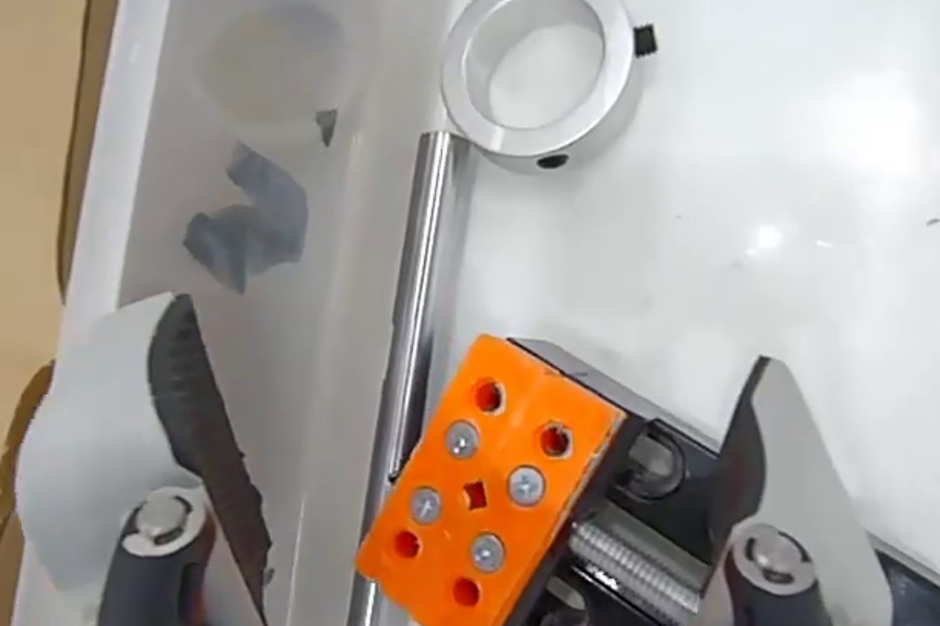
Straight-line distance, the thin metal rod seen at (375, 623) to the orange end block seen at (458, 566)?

approximately 2 inches

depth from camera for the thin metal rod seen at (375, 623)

approximately 7 inches

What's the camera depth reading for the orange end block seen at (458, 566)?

approximately 6 inches

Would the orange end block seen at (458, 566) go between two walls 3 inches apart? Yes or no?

yes

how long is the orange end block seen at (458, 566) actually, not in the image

approximately 2 inches

